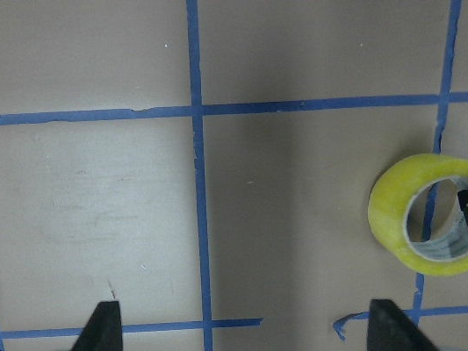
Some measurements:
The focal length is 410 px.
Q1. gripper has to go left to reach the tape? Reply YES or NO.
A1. NO

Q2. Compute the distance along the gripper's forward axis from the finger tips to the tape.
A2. 0.239 m

